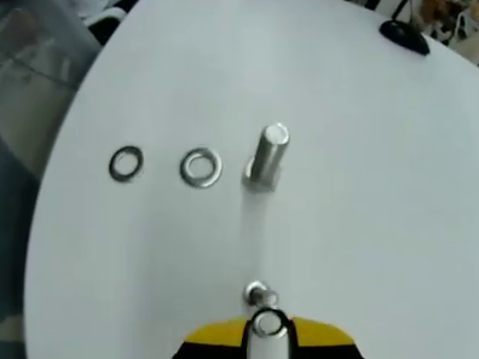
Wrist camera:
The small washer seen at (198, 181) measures 34 mm across.
